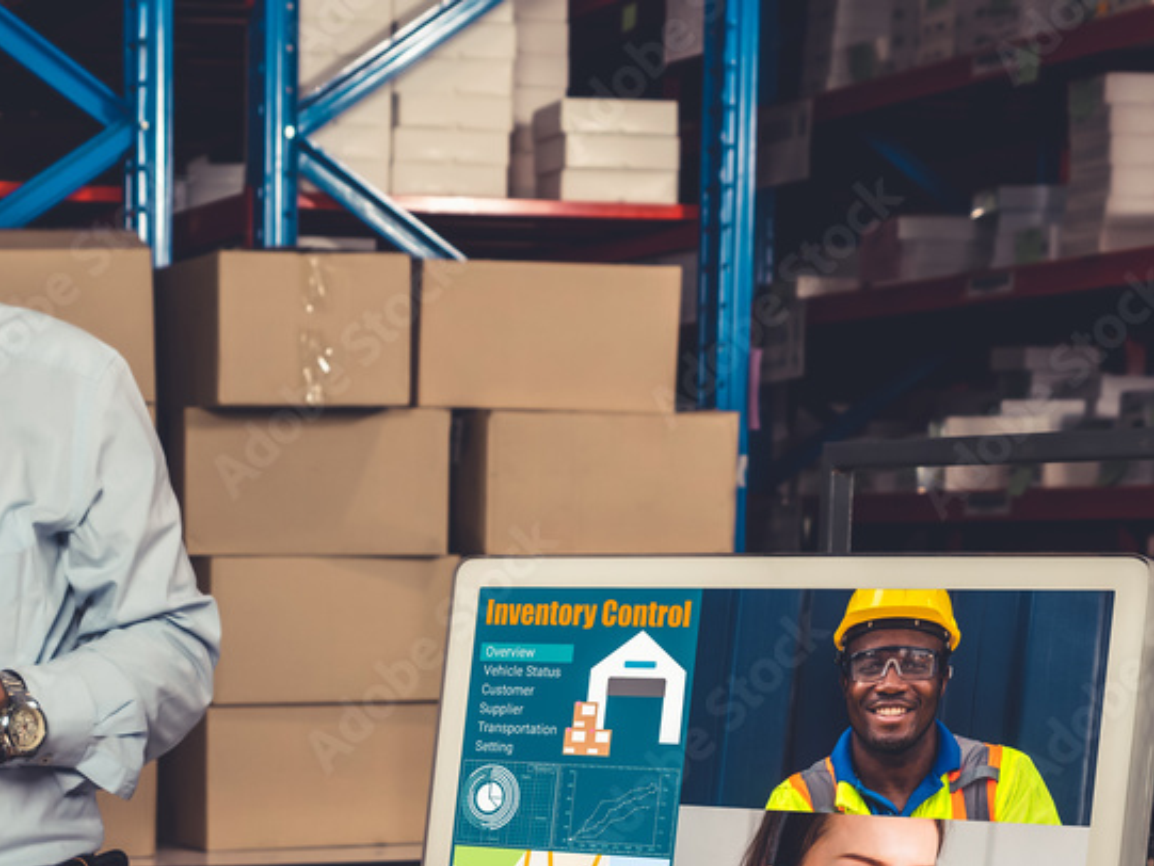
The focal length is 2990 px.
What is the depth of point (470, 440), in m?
3.495
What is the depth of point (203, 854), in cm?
342.7
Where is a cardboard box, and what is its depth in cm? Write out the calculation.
Position in the image: (596, 483)
Opposite edges: (453, 485), (739, 480)
Size in the image = √((739 - 453)² + (485 - 480)²) = 286 px
True size ≈ 33.3 cm
Distance from the camera = focal length × true size / size in the image = 2990 × 33.3 / 286 = 348.1 cm
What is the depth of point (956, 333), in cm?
549.9
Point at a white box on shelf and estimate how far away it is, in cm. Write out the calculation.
Position in the image: (608, 116)
Opposite edges: (534, 120), (679, 114)
Size in the image = √((679 - 534)² + (120 - 114)²) = 145 px
True size ≈ 19.6 cm
Distance from the camera = focal length × true size / size in the image = 2990 × 19.6 / 145 = 404.2 cm
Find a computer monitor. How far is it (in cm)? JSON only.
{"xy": [745, 858], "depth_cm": 192.9}
